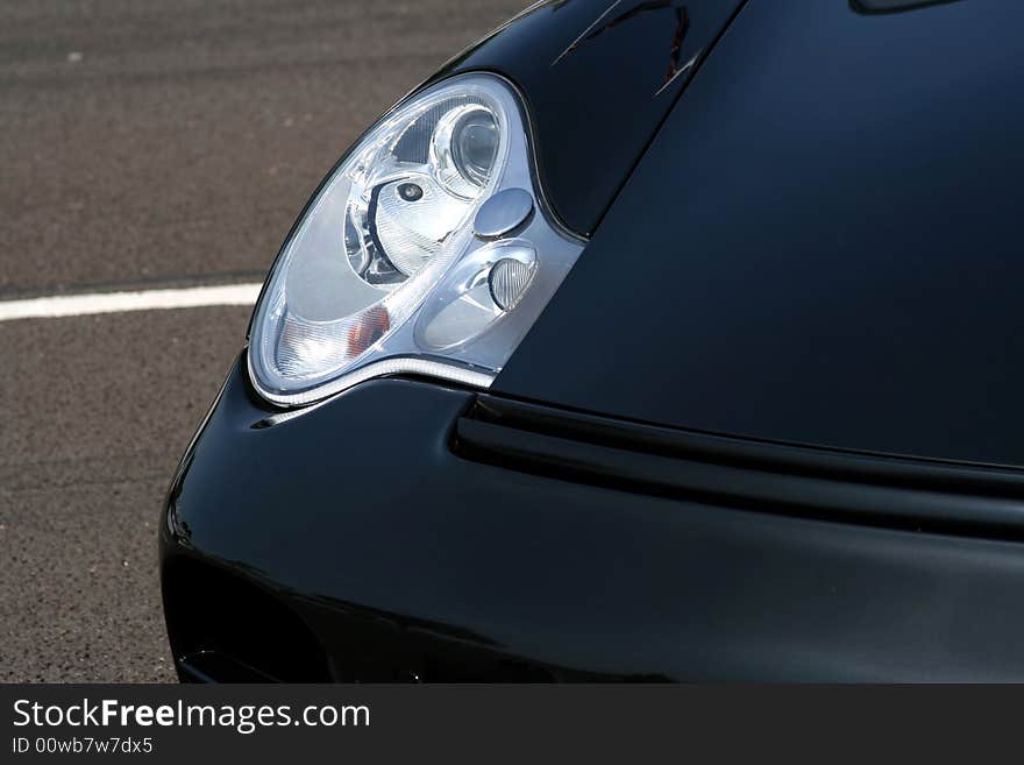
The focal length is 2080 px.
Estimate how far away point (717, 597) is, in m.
1.841
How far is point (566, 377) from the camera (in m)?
2.028
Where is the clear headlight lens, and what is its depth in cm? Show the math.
Position in the image: (414, 252)
Edge pixels: (275, 401), (526, 133)
Span in pixels = √((526 - 275)² + (401 - 133)²) = 367 px
Real span ≈ 40.0 cm
Distance from the camera = focal length × real span / span in pixels = 2080 × 40.0 / 367 = 226.7 cm
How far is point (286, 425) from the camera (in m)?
2.111
